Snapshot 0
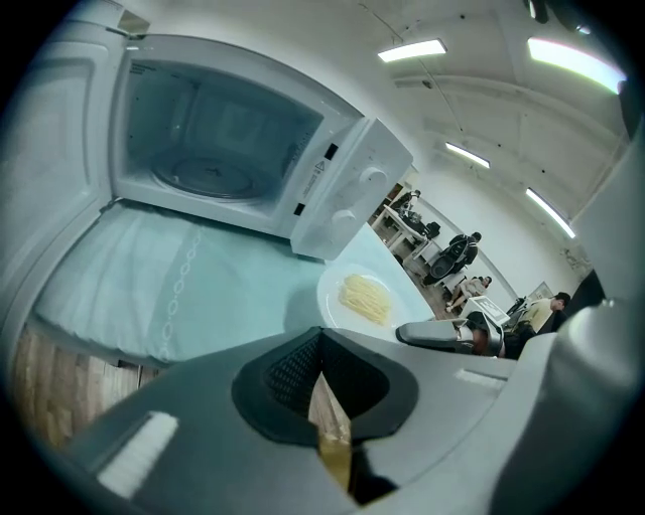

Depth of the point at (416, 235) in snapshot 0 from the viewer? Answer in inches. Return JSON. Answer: {"result_in": 74.8}
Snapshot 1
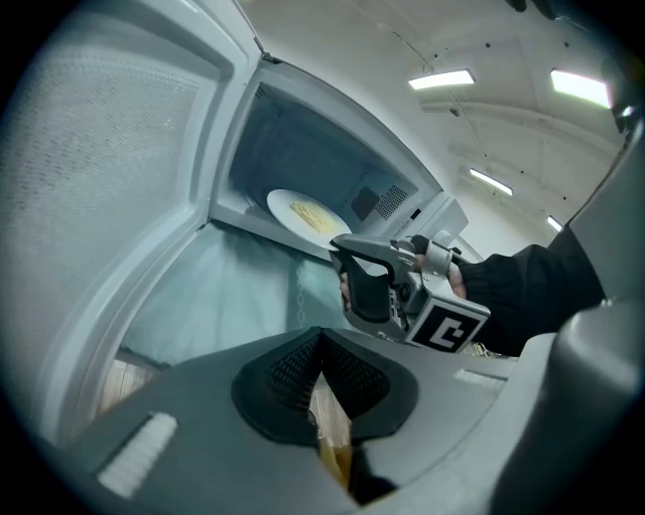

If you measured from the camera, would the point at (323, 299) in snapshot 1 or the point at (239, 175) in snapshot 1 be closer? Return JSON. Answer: {"result": "point at (323, 299) in snapshot 1"}
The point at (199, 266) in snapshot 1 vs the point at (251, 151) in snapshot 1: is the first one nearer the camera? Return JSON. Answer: {"result": true}
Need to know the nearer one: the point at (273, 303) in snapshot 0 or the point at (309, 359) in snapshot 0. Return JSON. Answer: {"result": "point at (309, 359) in snapshot 0"}
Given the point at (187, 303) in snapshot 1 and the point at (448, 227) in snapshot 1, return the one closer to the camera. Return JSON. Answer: {"result": "point at (187, 303) in snapshot 1"}
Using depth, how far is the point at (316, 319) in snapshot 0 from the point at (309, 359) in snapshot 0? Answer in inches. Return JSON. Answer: {"result_in": 5.2}
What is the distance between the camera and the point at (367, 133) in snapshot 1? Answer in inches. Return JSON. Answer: {"result_in": 6.2}
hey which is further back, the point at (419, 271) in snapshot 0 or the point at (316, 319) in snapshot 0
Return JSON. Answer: {"result": "point at (419, 271) in snapshot 0"}
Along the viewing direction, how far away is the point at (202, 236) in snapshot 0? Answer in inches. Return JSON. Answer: {"result_in": 7.7}
